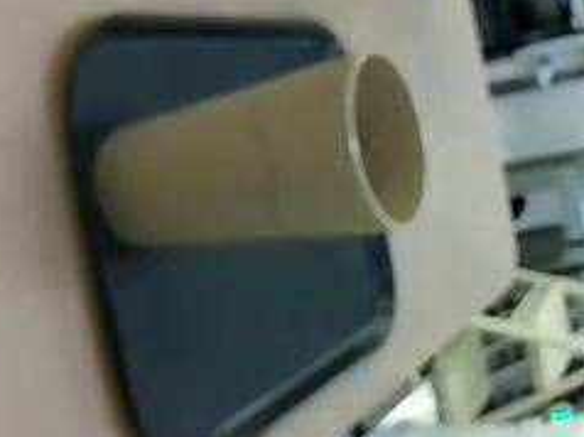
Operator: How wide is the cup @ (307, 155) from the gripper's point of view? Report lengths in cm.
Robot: 7.2
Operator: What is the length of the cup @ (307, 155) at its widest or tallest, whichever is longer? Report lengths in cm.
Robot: 16.9
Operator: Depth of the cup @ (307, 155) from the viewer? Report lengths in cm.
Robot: 38.9
